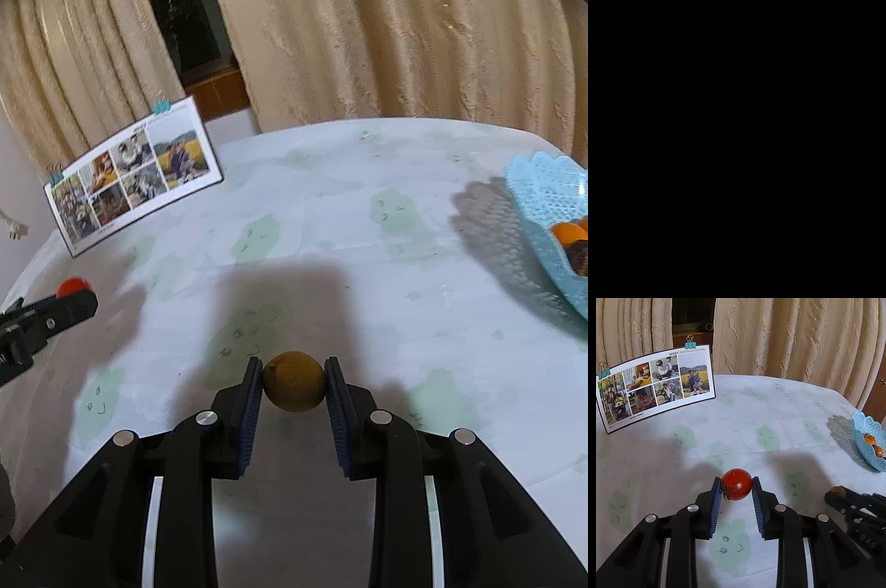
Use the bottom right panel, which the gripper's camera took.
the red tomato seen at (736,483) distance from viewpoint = 107 mm
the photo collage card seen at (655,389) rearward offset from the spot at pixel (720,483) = 146 mm
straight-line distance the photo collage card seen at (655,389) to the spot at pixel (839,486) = 390 mm
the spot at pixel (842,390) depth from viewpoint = 755 mm
